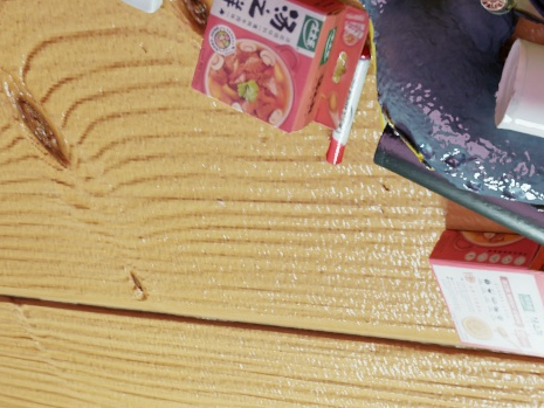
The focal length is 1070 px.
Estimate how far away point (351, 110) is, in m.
0.952
